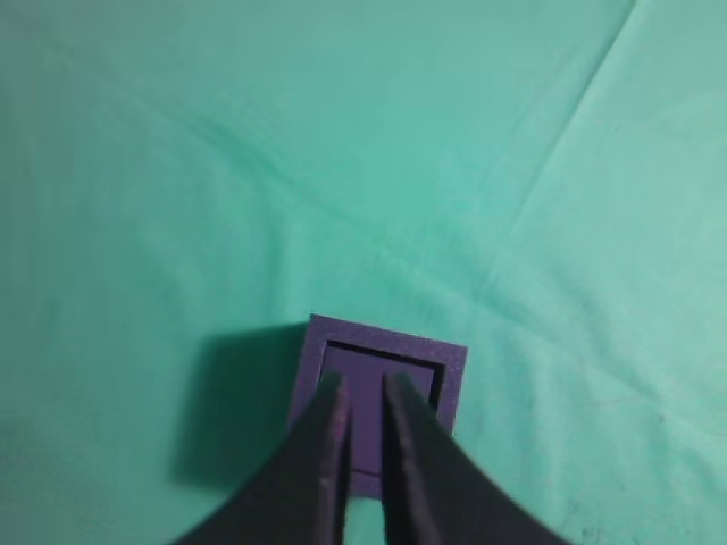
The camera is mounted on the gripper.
Input: How far apart, point to point, are pixel <258, 115> and pixel <247, 446>? Measure in mm. Reply in plain English.
Output: ~223 mm
Input: How far apart, point to point, are pixel <633, 475> and pixel <563, 496>? Measure in mm. Reply in plain English.
Output: ~45 mm
Input: How far apart, point to point, are pixel <128, 240> and pixel <310, 523>? Measure in mm. Reply in plain English.
Output: ~355 mm
Input: Report the depth value at pixel <258, 115>. Measure in mm. Reply in plain English.
Output: About 391 mm from the camera.
Input: i need the depth for pixel <247, 446>
Measure in mm. Reply in plain English.
Output: About 359 mm from the camera.
Input: I need to know if pixel <310, 523> is closer than 120 mm to the camera. True or false?
Output: True
